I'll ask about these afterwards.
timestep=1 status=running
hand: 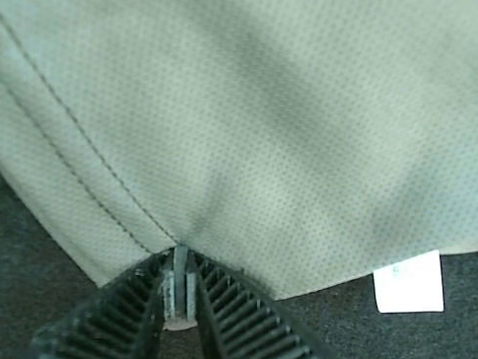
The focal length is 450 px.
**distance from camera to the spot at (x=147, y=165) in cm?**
Approximately 14.1 cm

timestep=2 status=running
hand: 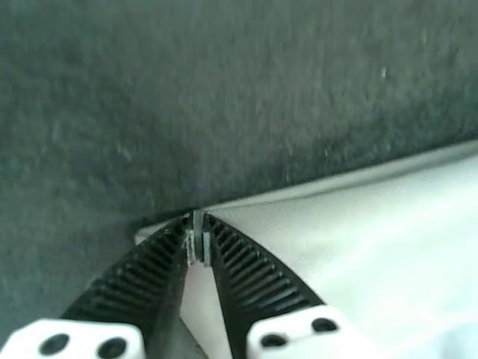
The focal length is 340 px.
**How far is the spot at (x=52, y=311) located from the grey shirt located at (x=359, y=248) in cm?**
Approximately 14.4 cm

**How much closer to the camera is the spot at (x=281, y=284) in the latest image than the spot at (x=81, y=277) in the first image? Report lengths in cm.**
5.0 cm

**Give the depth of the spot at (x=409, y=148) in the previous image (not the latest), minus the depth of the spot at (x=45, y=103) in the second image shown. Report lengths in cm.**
3.8 cm

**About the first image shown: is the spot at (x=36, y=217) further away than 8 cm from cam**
Yes

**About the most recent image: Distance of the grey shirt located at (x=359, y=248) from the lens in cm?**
Approximately 15.6 cm

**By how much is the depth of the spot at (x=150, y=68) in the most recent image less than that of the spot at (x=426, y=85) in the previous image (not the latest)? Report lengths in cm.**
3.9 cm

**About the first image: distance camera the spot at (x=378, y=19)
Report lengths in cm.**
Approximately 13.6 cm

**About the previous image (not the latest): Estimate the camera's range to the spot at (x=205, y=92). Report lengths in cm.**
Approximately 13.9 cm

